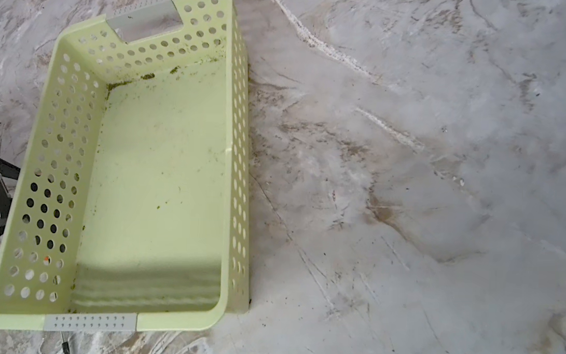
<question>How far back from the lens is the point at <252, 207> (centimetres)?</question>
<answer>32.6</answer>
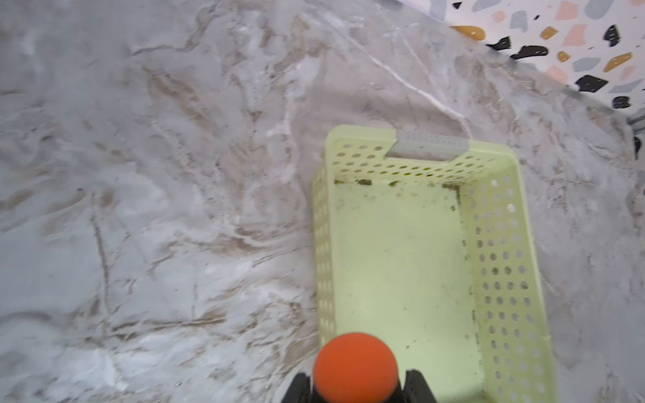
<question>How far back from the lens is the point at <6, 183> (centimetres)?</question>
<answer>24.6</answer>
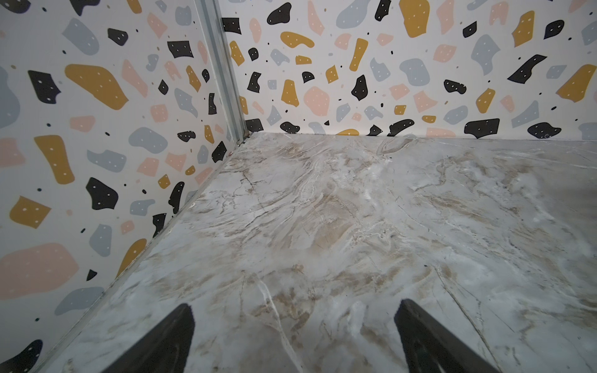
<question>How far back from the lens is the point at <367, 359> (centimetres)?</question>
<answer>16.3</answer>
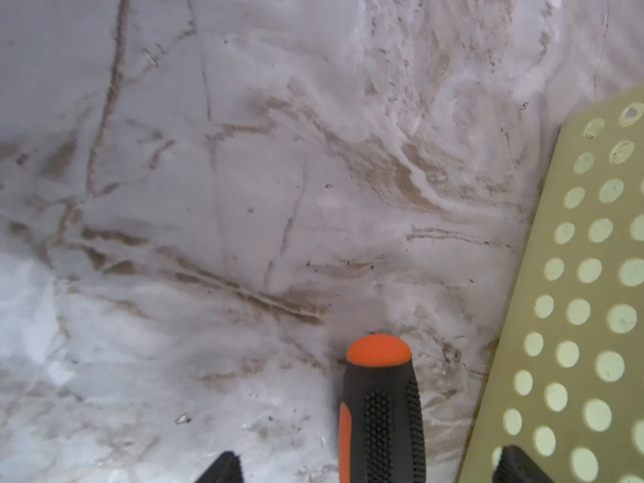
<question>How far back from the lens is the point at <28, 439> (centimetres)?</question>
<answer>11.2</answer>
